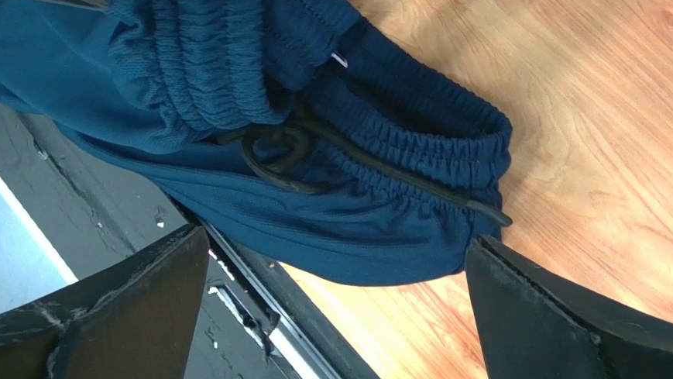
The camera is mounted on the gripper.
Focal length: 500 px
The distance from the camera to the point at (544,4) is 10.5 in.
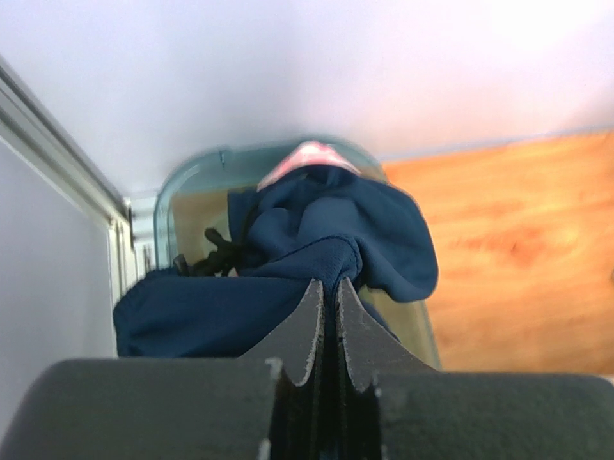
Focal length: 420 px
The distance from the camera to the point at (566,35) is 15.8 in.
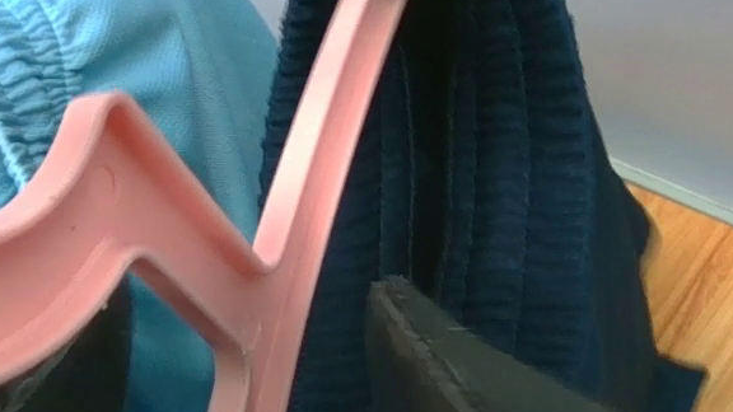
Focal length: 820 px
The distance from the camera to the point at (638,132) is 26.1 in.
